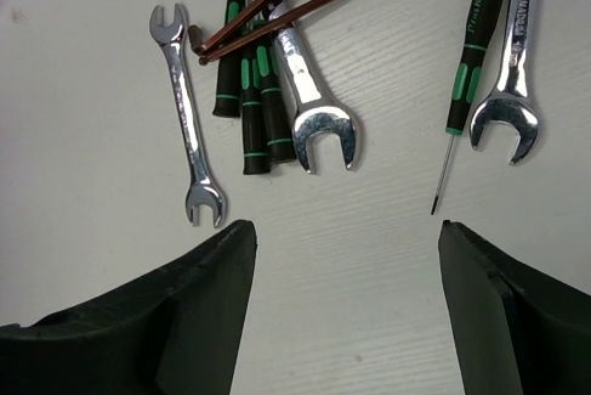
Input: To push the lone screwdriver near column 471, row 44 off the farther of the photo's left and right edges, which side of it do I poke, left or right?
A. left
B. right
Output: B
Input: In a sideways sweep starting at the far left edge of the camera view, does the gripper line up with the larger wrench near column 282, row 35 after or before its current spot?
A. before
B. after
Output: A
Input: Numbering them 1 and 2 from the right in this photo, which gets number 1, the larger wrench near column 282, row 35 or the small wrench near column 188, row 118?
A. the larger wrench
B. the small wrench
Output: A
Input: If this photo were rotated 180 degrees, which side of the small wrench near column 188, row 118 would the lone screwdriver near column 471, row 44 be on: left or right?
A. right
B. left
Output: B
